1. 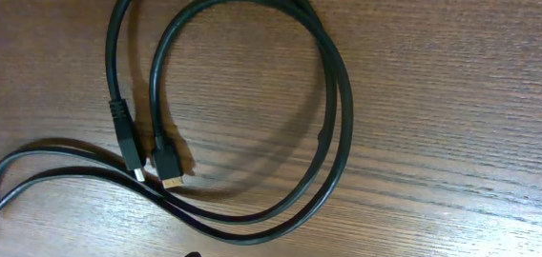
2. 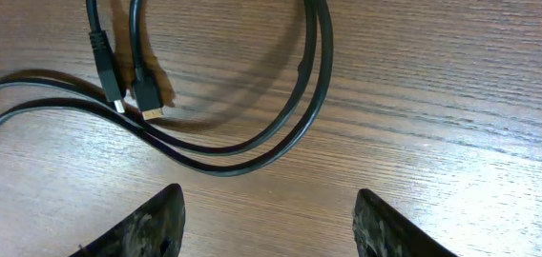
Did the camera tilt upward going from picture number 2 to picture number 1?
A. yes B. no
A
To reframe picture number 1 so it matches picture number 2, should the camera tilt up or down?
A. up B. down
B
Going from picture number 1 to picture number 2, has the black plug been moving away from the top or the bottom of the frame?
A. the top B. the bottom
B
